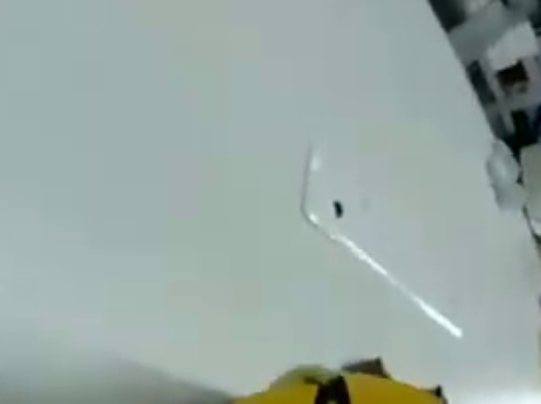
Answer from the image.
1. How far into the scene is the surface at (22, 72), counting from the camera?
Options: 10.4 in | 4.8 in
4.8 in
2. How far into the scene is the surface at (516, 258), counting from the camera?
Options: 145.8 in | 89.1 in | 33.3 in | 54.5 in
33.3 in
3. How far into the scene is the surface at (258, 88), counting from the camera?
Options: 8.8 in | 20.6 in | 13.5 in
8.8 in
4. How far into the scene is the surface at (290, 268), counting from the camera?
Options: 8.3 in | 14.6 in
8.3 in
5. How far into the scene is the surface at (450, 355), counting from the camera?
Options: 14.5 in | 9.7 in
14.5 in
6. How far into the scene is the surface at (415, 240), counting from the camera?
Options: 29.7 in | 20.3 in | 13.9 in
13.9 in
